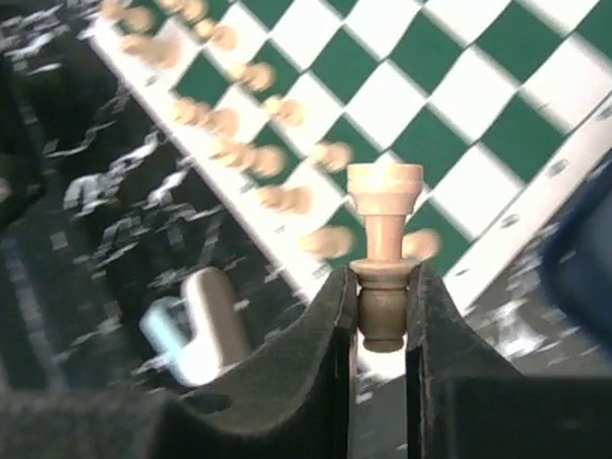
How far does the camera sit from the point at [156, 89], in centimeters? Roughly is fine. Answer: 46
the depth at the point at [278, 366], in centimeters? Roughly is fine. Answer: 9
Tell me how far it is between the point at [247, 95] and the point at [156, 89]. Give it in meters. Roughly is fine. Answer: 0.08
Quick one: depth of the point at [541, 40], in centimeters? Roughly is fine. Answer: 32
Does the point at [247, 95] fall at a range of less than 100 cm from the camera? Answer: Yes.
